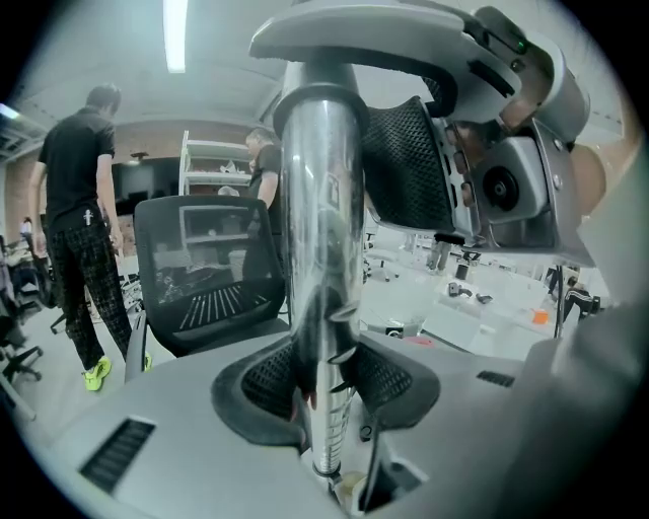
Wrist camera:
What distance separates point (235, 175) from the camera? Give it in cm. ~191.9 centimetres
please estimate depth for point (192, 177)
Give it in cm. ~163.5 centimetres
distance from camera to point (457, 315)? Give it in cm. ~100.6 centimetres
Given point (223, 127) and point (225, 218), return the one farther from the camera. point (223, 127)
What's the distance to point (451, 305) from the camera position? Give it in cm. ~106.6 centimetres
Please estimate how far point (225, 218) lies from point (457, 315). Give it in cm. ~169.8 centimetres
Based on this photo, what's the distance between point (235, 175) and point (223, 127)? Give it in cm. ~131.1 centimetres
